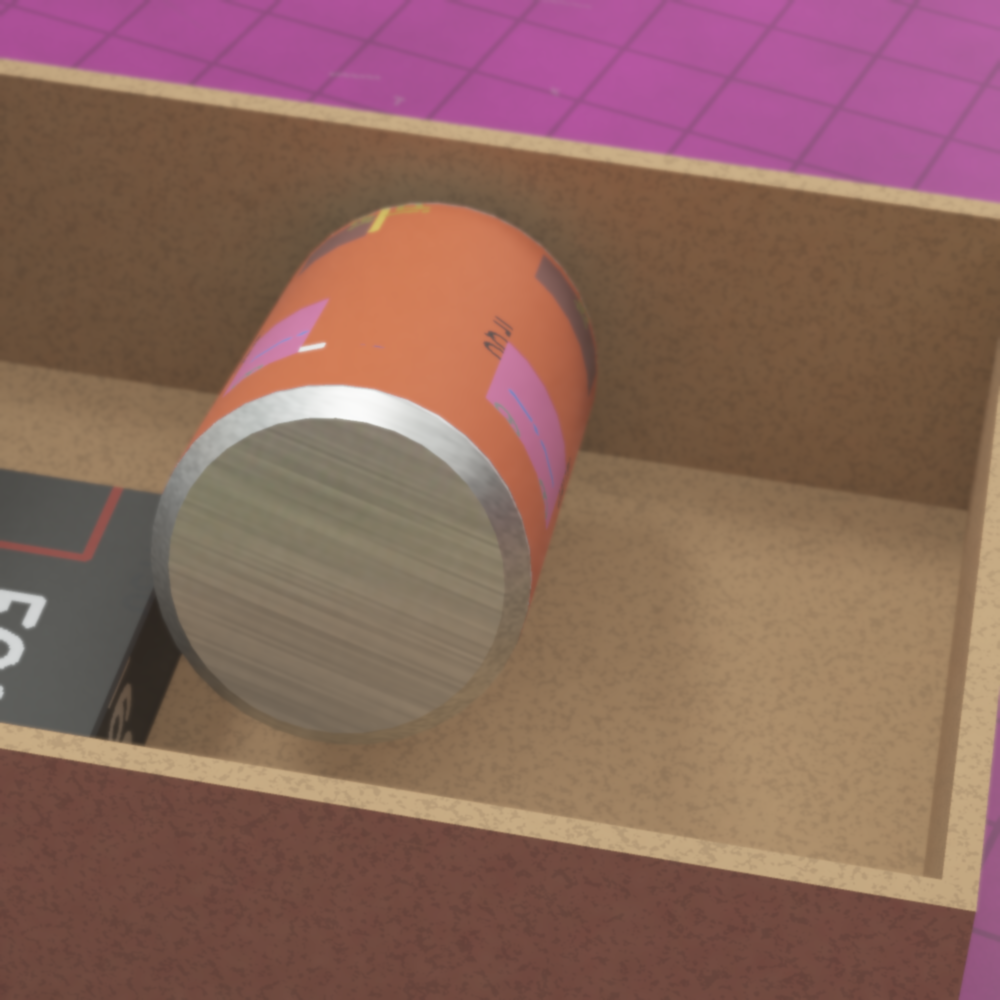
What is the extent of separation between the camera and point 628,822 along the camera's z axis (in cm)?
63.7

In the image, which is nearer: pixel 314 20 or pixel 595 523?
pixel 595 523

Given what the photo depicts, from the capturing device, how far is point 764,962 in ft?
1.756

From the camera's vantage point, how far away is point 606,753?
652mm

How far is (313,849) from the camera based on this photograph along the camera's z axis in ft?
1.766

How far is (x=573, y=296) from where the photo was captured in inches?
26.79

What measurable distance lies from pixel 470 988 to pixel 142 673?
112 millimetres

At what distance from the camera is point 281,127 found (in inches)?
27.23

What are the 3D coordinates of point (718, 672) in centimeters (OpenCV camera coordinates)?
(4.3, 3.4, 67.2)

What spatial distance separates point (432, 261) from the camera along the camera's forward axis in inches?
25.49

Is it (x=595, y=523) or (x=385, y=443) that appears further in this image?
(x=595, y=523)

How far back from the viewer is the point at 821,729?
0.661 metres

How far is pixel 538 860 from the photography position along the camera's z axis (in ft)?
1.742

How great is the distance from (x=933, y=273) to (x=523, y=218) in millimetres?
83

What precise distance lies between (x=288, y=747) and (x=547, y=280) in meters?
0.104

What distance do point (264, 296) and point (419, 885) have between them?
0.686 feet

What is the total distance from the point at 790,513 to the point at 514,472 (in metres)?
0.138

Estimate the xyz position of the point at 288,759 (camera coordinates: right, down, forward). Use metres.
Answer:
(-0.040, 0.049, 0.646)

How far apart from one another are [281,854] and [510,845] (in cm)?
3.7

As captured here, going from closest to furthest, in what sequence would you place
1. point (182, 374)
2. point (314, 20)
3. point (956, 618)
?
point (956, 618)
point (182, 374)
point (314, 20)

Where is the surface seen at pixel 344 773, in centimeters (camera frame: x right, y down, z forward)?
(-2.9, 5.1, 64.3)

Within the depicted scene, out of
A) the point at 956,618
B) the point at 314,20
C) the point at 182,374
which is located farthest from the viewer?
the point at 314,20

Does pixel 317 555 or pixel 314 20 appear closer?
pixel 317 555
